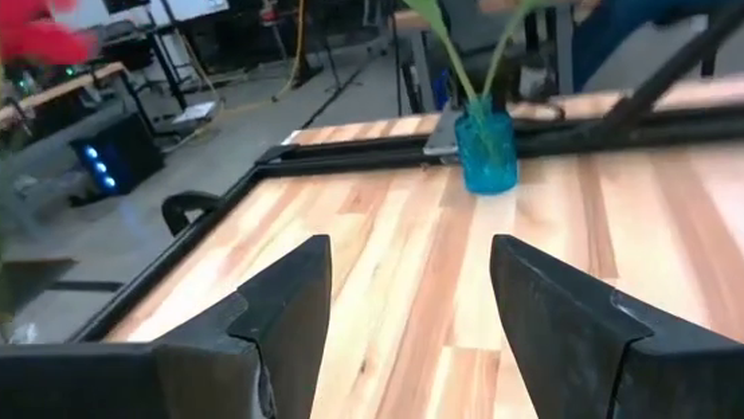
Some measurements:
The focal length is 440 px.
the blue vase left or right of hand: Right.
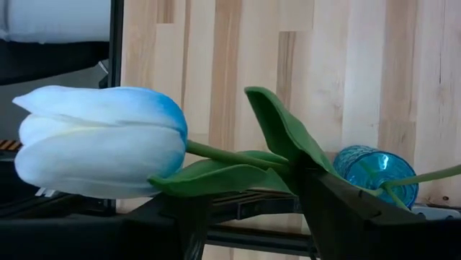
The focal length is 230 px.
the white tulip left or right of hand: Left.
